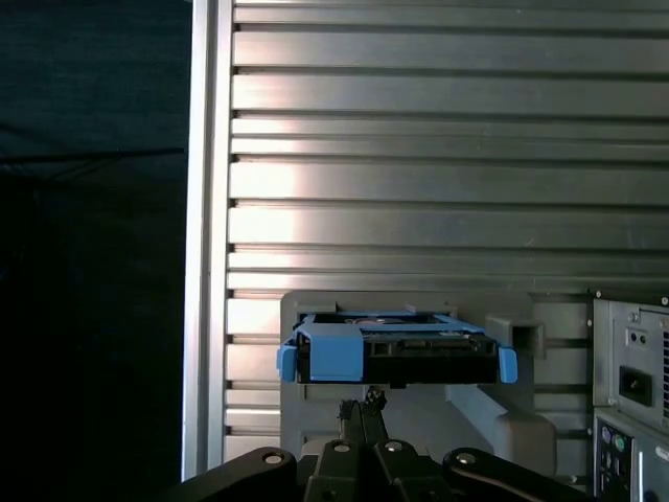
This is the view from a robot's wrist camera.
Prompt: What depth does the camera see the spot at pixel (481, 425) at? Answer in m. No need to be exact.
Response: 0.26 m or so.

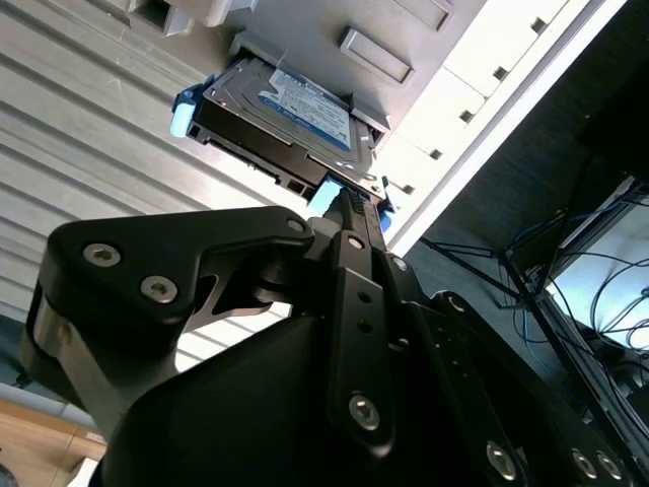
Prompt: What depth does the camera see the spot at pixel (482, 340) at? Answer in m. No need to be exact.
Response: 0.10 m or so.

